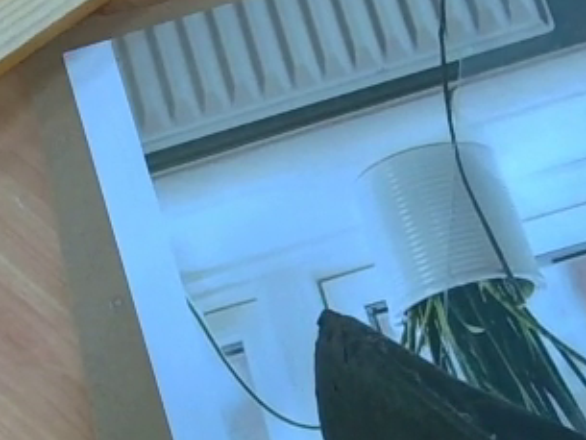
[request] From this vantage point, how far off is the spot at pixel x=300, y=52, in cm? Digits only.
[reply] 27.5
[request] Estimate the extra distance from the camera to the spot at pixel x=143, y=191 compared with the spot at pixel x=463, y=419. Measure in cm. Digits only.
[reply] 16.3
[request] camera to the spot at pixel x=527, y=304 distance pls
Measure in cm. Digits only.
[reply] 27.4
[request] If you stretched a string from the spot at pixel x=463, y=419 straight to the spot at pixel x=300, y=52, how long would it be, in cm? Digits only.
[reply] 19.3
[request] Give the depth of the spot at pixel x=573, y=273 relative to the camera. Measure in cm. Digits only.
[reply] 27.7
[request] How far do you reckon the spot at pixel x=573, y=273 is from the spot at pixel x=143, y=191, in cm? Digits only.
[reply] 13.4
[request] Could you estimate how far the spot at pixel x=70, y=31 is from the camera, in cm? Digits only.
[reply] 26.6
